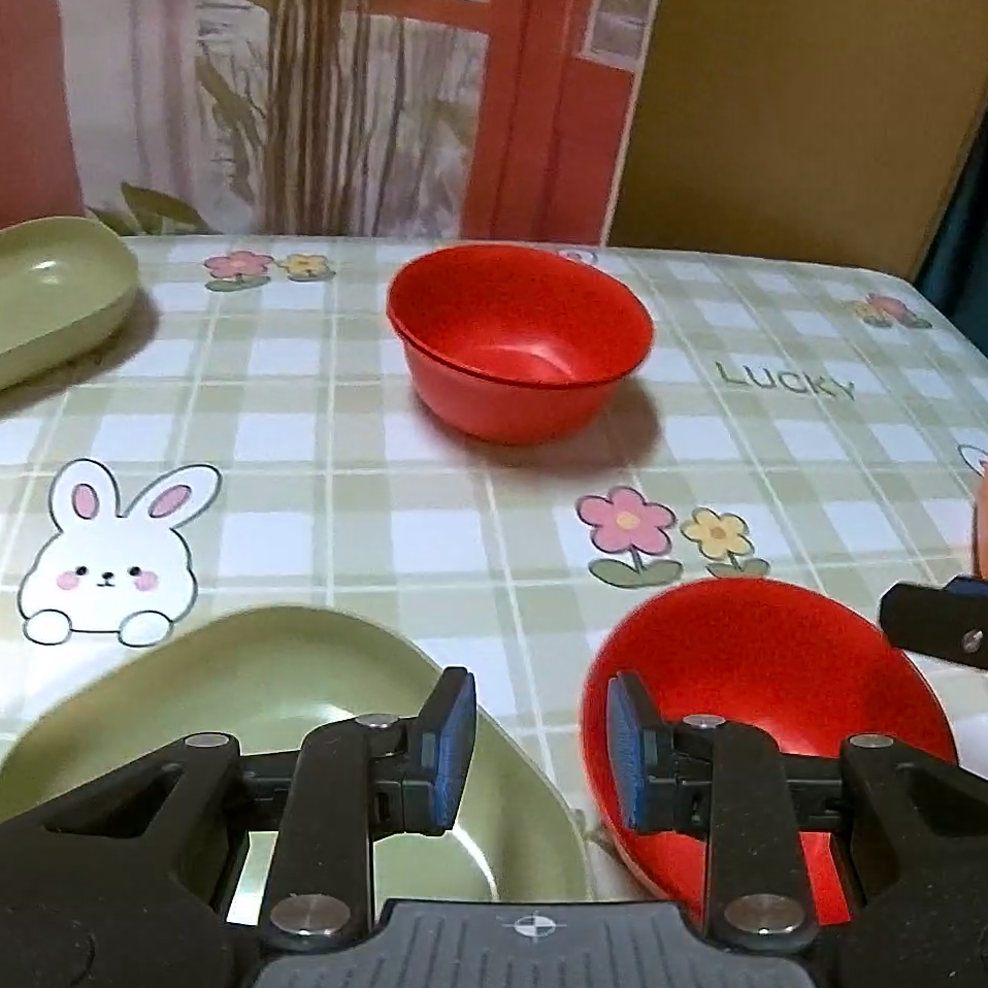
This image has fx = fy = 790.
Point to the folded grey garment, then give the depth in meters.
I'd need a view that shows the folded grey garment, and this one doesn't.
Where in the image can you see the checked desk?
(x=304, y=448)
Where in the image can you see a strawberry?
I'd need a view that shows the strawberry, and this one doesn't.
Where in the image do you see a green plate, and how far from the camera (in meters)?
(x=8, y=308), 0.34 meters
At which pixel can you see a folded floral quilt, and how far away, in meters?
I'd need a view that shows the folded floral quilt, and this one doesn't.
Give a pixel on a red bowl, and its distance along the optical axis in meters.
(x=517, y=338), 0.37 meters
